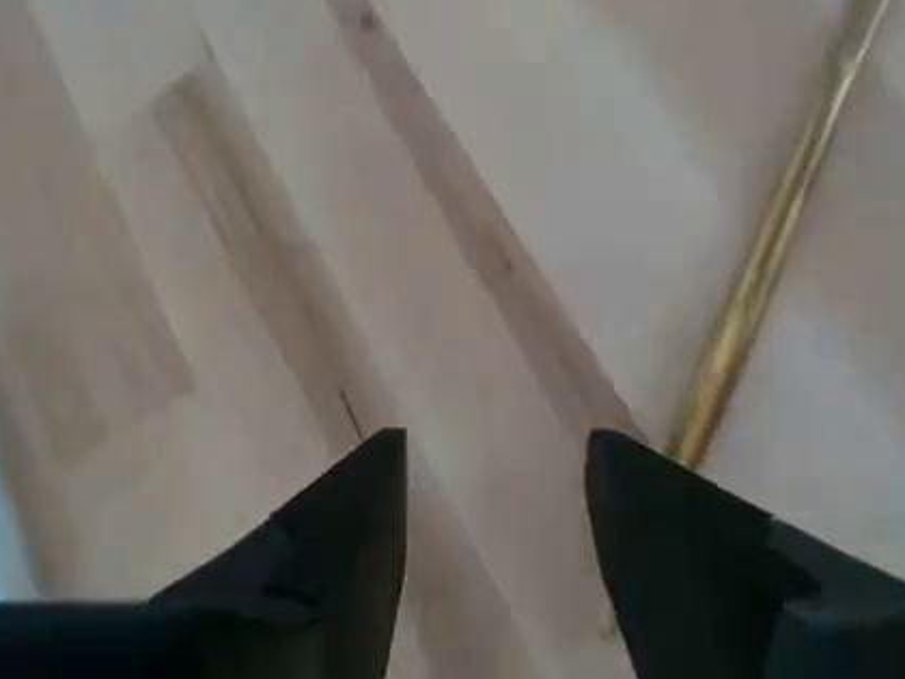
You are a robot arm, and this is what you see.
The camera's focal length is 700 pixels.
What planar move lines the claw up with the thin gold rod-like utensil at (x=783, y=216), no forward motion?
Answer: Move the gripper 6.2 cm to the right and 2.8 cm up.
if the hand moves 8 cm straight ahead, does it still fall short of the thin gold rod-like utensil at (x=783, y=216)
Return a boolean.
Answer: false
